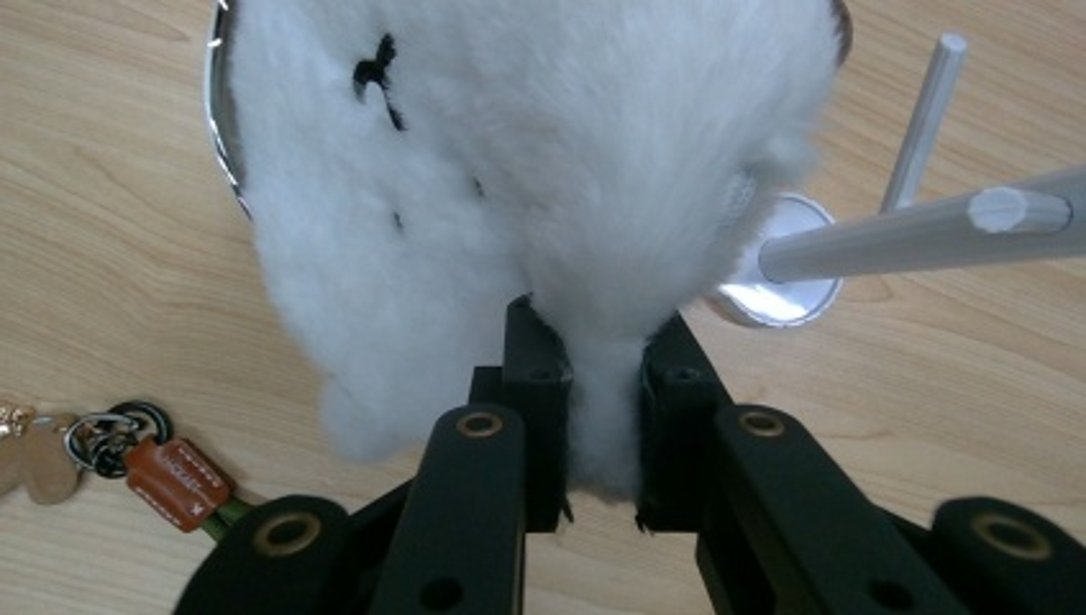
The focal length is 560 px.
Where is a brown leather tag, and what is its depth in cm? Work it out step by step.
Position in the image: (175, 477)
Endpoints: (138, 445), (212, 513)
Apparent size = sqrt((212 - 138)^2 + (513 - 445)^2) = 100 px
Physical size ≈ 3.9 cm
Depth = focal length * physical size / apparent size = 560 * 3.9 / 100 = 21.8 cm
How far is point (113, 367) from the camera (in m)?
0.222
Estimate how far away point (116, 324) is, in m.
0.222
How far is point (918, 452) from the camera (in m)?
0.261
